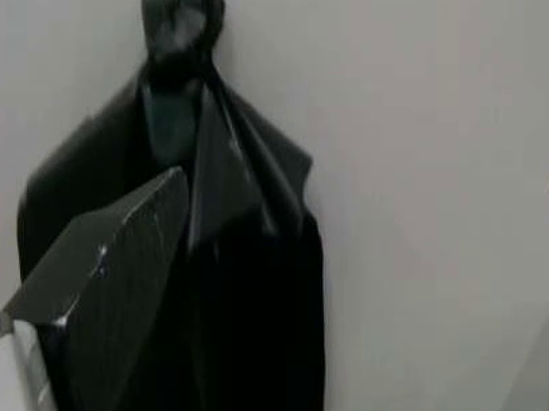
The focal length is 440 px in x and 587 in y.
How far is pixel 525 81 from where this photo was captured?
40.1 centimetres

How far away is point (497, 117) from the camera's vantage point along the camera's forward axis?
0.41 m

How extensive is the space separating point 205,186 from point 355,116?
0.508ft

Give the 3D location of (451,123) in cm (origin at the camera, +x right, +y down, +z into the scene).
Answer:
(17.7, -6.2, 42.1)

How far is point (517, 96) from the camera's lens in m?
0.41

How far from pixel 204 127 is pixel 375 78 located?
16.9 centimetres

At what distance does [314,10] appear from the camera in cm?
41.8

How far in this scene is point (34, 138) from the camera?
1.598 ft

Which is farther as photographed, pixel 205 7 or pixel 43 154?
pixel 43 154

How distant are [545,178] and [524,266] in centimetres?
7.3

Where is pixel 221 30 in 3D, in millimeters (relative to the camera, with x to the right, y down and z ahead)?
(-48, -123, 413)

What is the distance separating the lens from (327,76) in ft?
1.41

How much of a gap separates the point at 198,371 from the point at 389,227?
0.742ft

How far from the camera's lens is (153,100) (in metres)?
0.42

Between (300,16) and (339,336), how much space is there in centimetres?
25.9

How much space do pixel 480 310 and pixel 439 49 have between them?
0.21 metres

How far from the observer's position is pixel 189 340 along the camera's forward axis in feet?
1.53

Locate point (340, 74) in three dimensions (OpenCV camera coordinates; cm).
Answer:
(6.6, -9.7, 42.7)

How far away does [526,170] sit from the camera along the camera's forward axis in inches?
16.48
